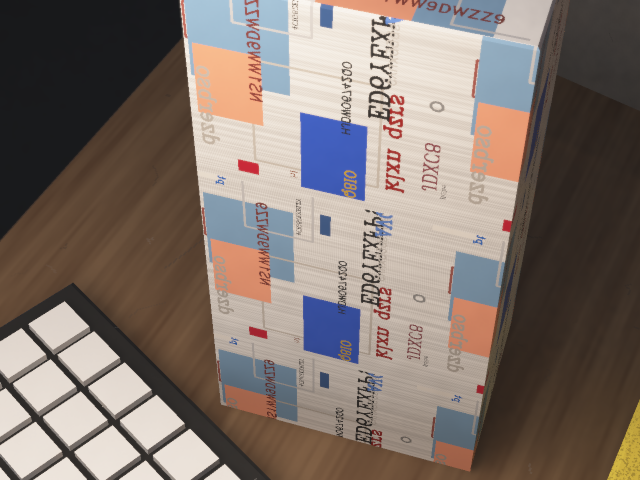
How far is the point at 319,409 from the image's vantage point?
17.49 inches

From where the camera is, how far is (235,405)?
45.9 cm

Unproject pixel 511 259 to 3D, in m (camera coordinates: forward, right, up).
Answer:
(0.389, 0.059, -0.006)

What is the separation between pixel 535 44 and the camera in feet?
0.994

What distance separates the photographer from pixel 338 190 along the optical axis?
0.360m

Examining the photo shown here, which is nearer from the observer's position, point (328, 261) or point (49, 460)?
point (328, 261)

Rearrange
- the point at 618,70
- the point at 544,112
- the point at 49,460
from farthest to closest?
1. the point at 618,70
2. the point at 49,460
3. the point at 544,112

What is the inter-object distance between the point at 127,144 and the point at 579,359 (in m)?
0.216

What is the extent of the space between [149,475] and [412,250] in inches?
4.95

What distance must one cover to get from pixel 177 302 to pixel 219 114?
157mm

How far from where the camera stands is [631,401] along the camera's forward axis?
0.464 metres

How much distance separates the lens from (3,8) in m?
1.780

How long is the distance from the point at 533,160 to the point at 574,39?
7.98 inches

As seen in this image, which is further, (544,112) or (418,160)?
(544,112)

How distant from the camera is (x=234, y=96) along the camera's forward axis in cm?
34.5

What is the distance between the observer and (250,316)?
41.7cm

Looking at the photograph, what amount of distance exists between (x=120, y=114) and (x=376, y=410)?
0.207 meters

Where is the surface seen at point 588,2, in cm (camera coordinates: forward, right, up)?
(54.9, 11.7, 10.3)

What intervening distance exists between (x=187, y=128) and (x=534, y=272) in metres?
0.167

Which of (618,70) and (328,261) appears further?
(618,70)

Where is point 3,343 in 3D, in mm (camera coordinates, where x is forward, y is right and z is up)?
(460, -115, -38)

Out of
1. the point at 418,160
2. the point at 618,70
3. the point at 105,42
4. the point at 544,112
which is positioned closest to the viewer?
the point at 418,160

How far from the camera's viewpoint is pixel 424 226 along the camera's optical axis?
359 mm
